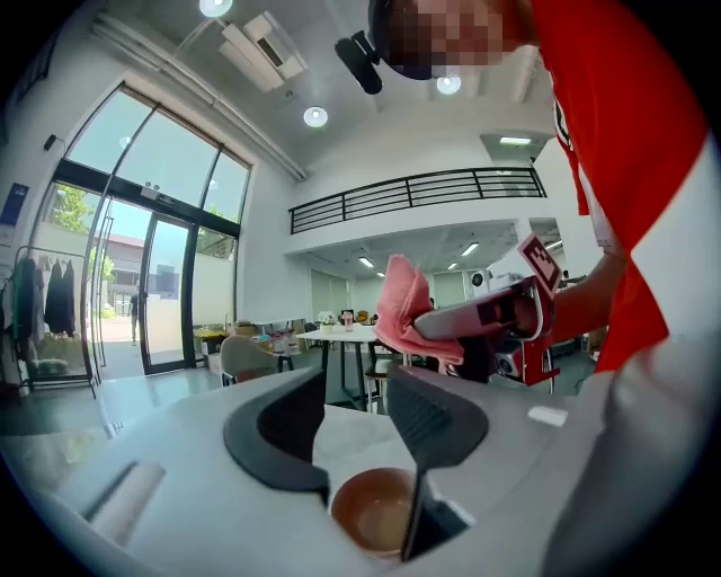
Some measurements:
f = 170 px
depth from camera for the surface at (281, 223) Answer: The depth is 4.02 metres.
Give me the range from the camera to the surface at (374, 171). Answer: 3.64 metres, roughly.
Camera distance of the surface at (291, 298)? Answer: Approximately 4.22 metres.
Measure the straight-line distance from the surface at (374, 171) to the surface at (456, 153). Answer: Somewhere around 2.02 metres.
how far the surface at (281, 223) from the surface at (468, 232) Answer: About 4.69 metres, straight-line.
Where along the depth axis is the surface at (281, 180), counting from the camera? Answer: The camera is 3.99 metres from the surface at (281, 180).
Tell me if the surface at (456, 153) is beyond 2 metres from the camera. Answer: Yes.
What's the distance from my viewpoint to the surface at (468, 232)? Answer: 3.67 metres from the camera.
